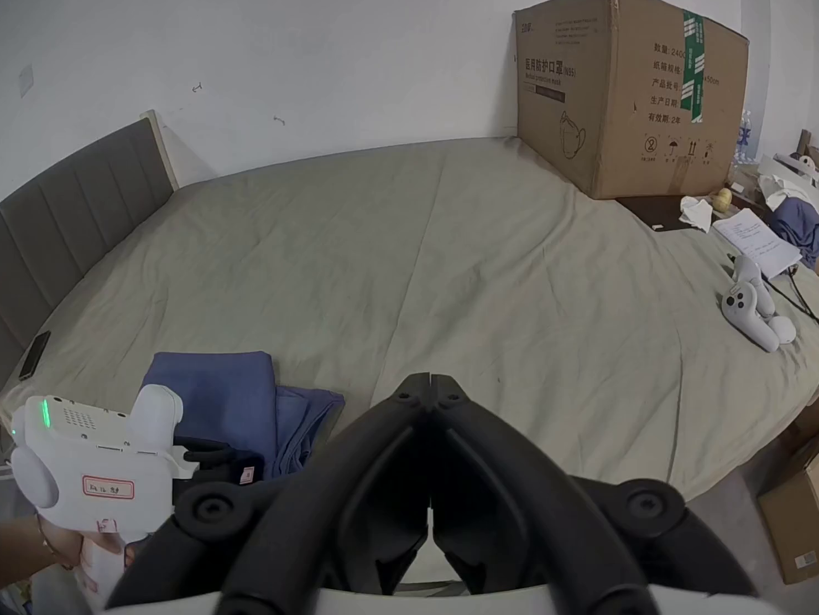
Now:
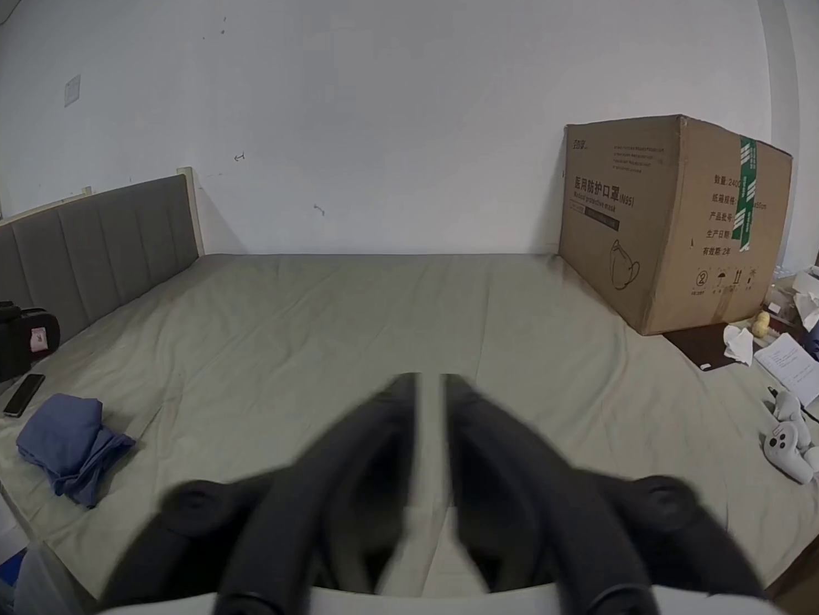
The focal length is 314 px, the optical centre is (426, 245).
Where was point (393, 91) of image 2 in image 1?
out of view
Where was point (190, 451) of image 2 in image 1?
[174, 338]
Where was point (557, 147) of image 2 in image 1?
[506, 33]
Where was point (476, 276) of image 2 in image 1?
[432, 158]
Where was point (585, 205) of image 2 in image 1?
[536, 84]
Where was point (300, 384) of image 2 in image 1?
[266, 263]
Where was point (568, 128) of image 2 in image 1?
[516, 14]
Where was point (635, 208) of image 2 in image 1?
[577, 79]
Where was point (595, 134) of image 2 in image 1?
[539, 15]
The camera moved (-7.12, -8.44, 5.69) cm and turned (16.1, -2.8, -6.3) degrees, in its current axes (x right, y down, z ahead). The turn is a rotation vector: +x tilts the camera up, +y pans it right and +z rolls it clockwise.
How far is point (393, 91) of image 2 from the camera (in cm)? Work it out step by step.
Same point in image 1: out of view, so can't triangulate
Depth: about 102.2 cm
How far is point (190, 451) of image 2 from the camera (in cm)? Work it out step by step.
Same point in image 1: (174, 338)
Lens distortion: too large to triangulate
Depth: about 30.2 cm
